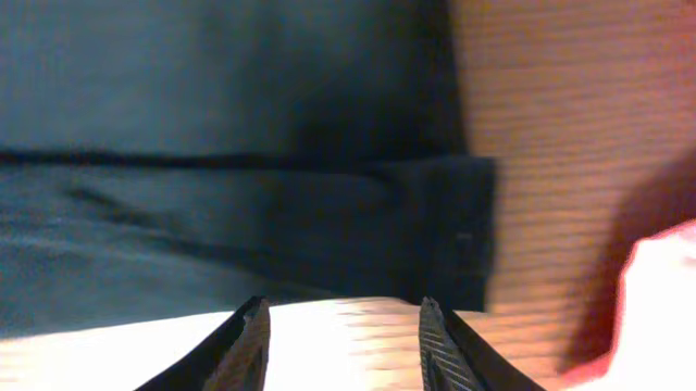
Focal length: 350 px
> Depth estimate for the spot at column 433, row 335, please.
8.5 centimeters
> Give the depth of the spot at column 676, row 65 relative to the camera.
11.9 centimeters
> How far is the spot at column 676, row 65 from the spot at column 433, row 335?
12.5 centimeters
> is the spot at column 471, row 193 further away than 20 centimeters from cam
no
> From the camera, how far is the spot at column 30, row 329?
11.7 centimeters
